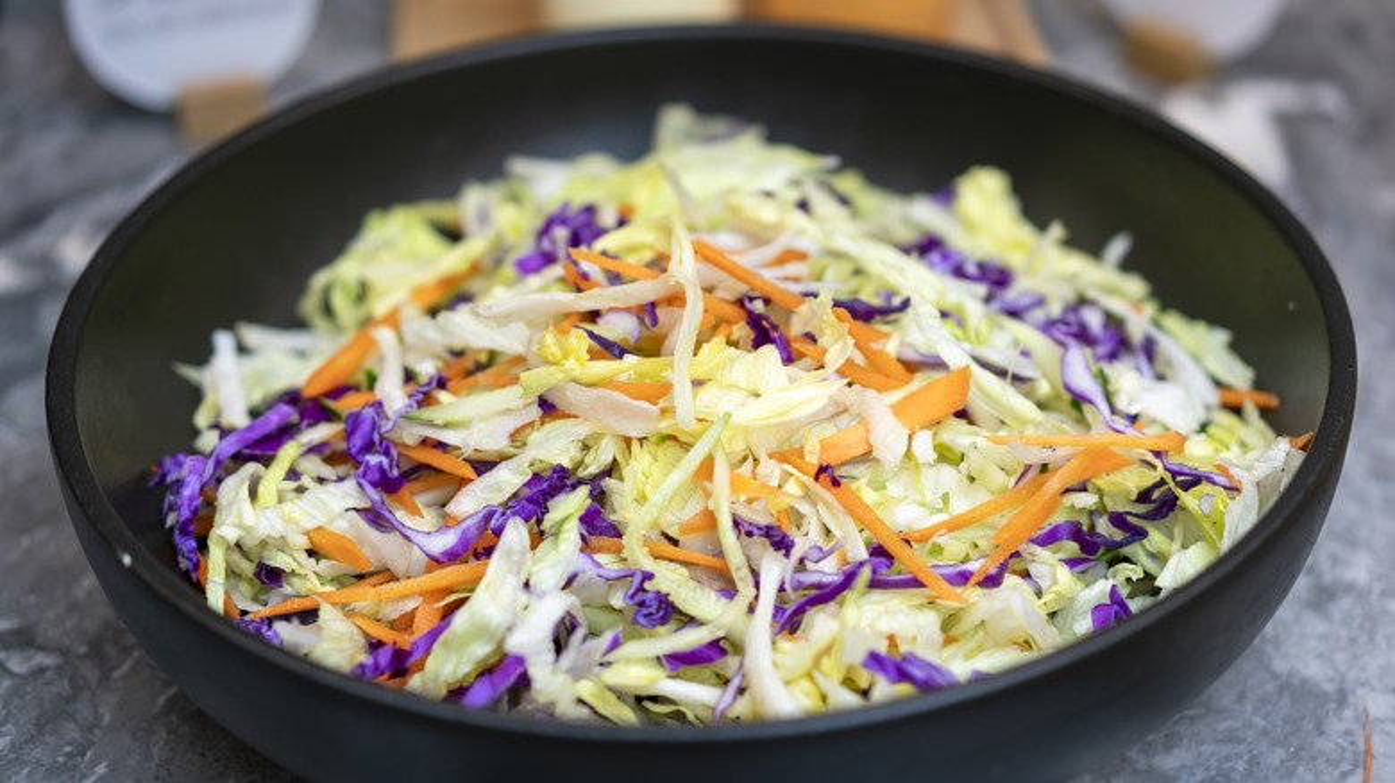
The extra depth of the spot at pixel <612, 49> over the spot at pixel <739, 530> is 15.0 cm.
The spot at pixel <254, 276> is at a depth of 49.4 cm.
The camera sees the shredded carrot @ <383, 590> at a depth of 38.6 cm.
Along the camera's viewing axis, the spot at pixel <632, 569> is 38.4 cm out.
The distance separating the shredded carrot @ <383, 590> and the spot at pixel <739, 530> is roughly 7.5 cm.
